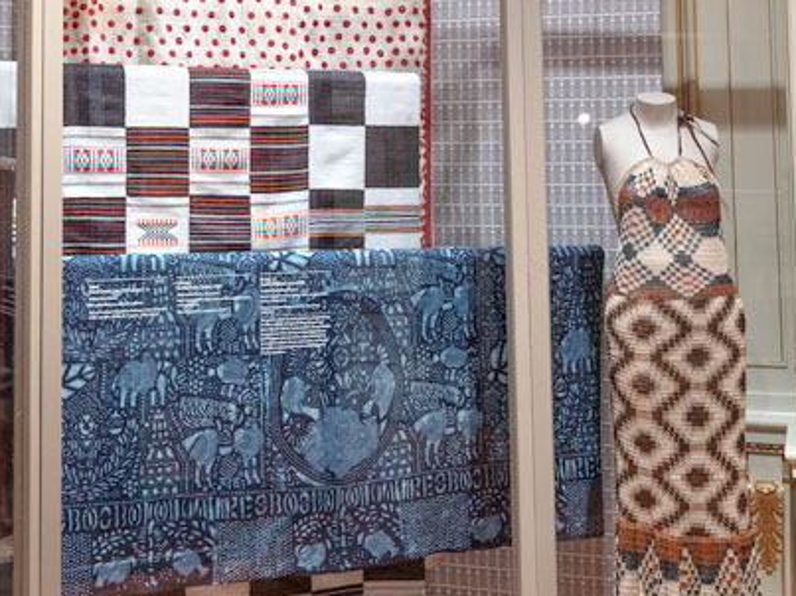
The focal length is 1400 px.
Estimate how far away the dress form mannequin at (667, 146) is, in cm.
300.8
